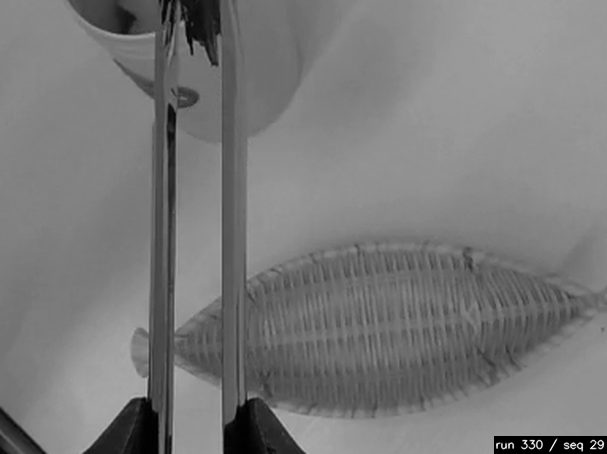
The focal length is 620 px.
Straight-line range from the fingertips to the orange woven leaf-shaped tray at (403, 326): 27.5 cm.
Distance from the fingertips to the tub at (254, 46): 26.6 cm.
